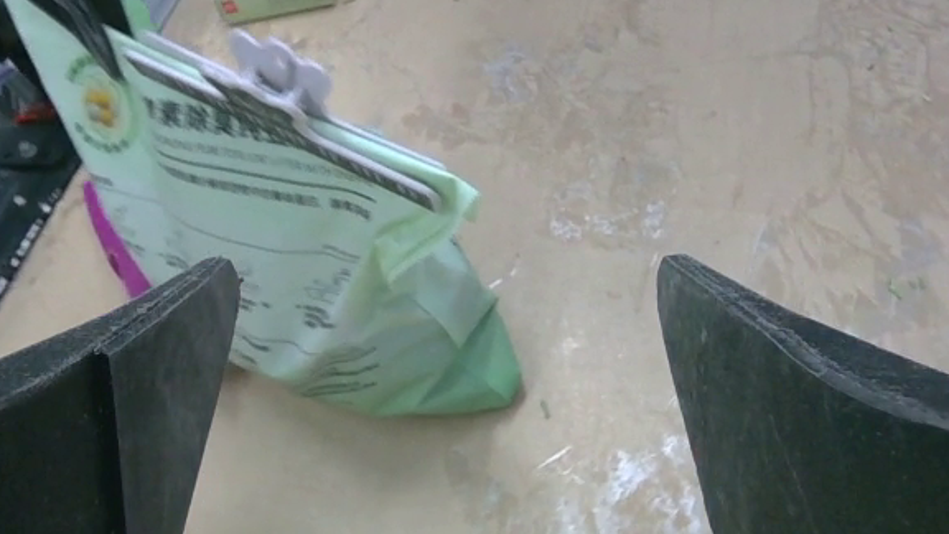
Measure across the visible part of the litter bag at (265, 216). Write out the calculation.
True size ≈ 29.2 cm
Edges: (38, 70), (518, 380)
Apparent size = √((518 − 38)² + (380 − 70)²) = 571 px
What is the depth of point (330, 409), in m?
0.426
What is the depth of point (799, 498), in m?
0.089
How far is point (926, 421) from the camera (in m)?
0.065
